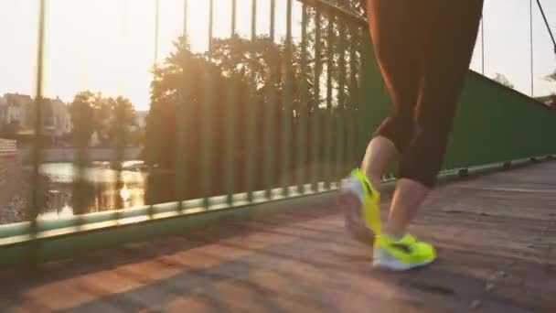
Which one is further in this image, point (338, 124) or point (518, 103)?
point (518, 103)

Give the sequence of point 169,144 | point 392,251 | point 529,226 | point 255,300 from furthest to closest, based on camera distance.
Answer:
point 169,144 > point 529,226 > point 392,251 > point 255,300

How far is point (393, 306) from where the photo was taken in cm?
93

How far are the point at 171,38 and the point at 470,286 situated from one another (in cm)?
157

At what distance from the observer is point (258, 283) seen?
1.10 metres

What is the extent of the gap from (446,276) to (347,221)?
0.99ft

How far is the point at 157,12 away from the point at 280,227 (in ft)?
3.38

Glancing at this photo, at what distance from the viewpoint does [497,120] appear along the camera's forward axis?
16.8 feet

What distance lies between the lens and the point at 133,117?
1900 mm

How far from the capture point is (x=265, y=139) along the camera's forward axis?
2.21 m

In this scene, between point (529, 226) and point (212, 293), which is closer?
point (212, 293)

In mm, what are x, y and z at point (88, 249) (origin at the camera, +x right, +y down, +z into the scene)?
(-608, 298, 1371)

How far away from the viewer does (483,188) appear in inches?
134

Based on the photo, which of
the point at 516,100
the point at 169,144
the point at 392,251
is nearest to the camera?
the point at 392,251

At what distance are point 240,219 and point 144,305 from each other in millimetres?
1007

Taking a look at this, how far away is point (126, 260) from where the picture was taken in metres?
1.31

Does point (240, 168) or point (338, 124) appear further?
point (338, 124)

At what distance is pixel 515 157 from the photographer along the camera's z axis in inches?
238

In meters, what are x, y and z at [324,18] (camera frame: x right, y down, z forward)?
(0.27, -0.81, 2.53)

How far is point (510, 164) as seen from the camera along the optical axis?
5930 millimetres

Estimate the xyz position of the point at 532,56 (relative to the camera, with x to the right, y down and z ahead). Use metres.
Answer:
(7.15, -2.81, 12.01)

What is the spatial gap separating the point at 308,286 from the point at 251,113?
1.18m

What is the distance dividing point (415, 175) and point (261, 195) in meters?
1.07
